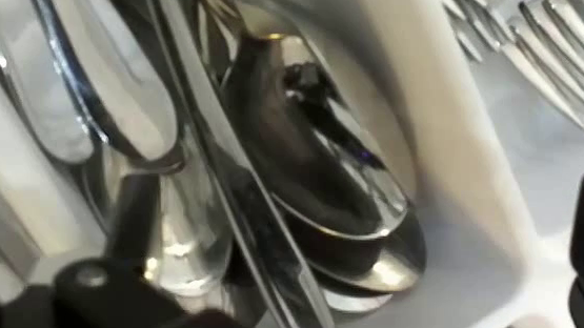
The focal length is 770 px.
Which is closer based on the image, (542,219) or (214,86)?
(214,86)

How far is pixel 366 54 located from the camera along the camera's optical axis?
19.4 cm

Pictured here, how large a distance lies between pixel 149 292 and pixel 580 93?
6.31 inches

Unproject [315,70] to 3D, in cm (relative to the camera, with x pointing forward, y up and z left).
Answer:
(18.8, 2.3, -0.5)

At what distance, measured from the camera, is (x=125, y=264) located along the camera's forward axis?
0.121 m

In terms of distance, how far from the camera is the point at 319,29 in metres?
0.190

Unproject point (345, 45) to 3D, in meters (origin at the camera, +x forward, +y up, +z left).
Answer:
(0.194, 0.030, -0.013)

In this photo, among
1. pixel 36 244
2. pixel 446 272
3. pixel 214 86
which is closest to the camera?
pixel 36 244

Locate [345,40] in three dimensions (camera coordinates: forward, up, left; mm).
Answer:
(195, 31, -13)

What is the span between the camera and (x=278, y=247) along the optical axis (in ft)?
0.629

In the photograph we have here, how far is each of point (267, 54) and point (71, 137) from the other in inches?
2.01

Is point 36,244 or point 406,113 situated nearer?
point 36,244

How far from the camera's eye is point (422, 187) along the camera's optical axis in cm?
20.7

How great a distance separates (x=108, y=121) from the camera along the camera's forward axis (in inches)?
6.71

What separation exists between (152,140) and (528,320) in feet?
0.359

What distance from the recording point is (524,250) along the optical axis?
19.8 centimetres

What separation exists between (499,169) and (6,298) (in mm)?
119

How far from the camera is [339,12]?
0.192 meters

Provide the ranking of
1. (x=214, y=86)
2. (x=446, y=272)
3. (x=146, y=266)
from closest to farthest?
(x=146, y=266) < (x=214, y=86) < (x=446, y=272)

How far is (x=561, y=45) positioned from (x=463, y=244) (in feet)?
0.215

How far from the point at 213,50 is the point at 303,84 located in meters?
0.023

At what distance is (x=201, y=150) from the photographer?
18.2 cm

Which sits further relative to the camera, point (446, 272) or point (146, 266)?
point (446, 272)
